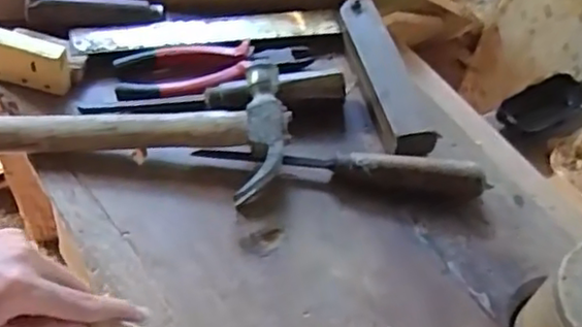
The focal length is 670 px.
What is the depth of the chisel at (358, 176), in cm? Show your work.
Edges: (193, 155), (487, 183)
Real size parallel to the image plane ≈ 24.7 cm
Size in the image = √((487 - 193)² + (183 - 155)²) = 295 px
Depth = focal length · real size / size in the image = 670 · 24.7 / 295 = 56.1 cm
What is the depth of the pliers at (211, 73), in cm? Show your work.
Edges: (114, 73), (312, 63)
Real size parallel to the image plane ≈ 18.4 cm
Size in the image = √((312 - 114)² + (73 - 63)²) = 198 px
Depth = focal length · real size / size in the image = 670 · 18.4 / 198 = 62.3 cm
